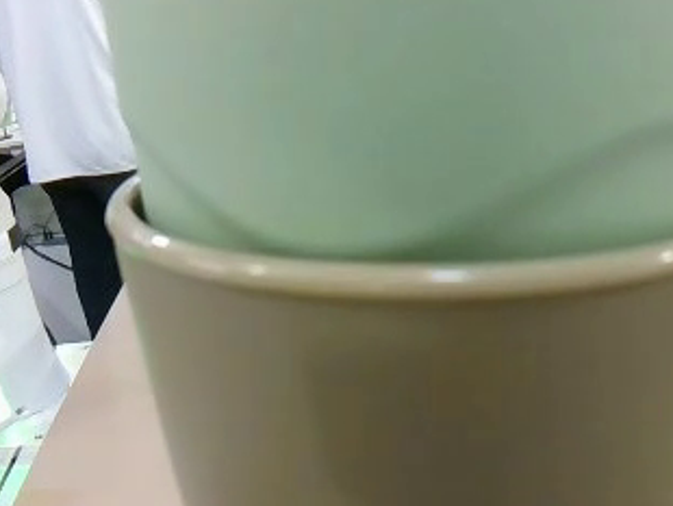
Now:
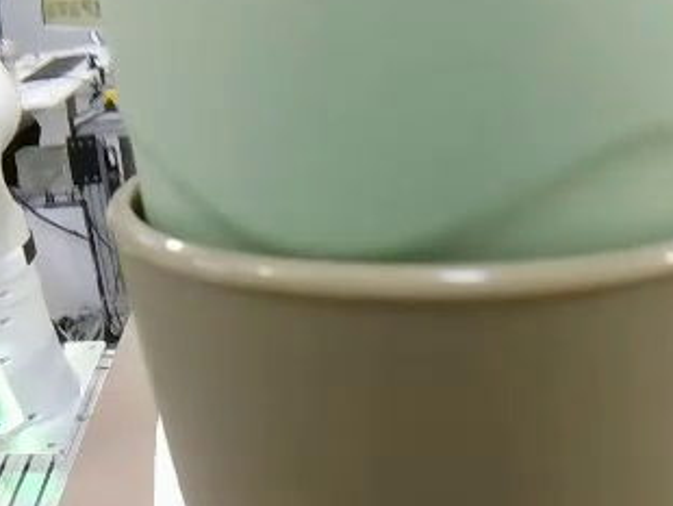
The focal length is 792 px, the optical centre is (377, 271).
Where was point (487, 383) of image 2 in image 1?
moved
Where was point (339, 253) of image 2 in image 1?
moved
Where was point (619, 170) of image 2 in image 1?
moved
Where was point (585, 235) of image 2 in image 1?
moved
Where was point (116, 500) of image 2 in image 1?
[89, 455]
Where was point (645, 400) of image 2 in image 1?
on the gripper
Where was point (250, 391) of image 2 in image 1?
on the gripper
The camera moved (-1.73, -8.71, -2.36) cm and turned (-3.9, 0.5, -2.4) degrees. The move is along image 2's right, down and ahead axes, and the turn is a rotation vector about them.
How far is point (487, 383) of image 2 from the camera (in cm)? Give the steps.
Same point in image 1: it moved, so can't triangulate
Estimated depth ~ 6.4 cm
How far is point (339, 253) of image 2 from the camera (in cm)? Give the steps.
Same point in image 1: it moved, so can't triangulate
Estimated depth ~ 6.7 cm
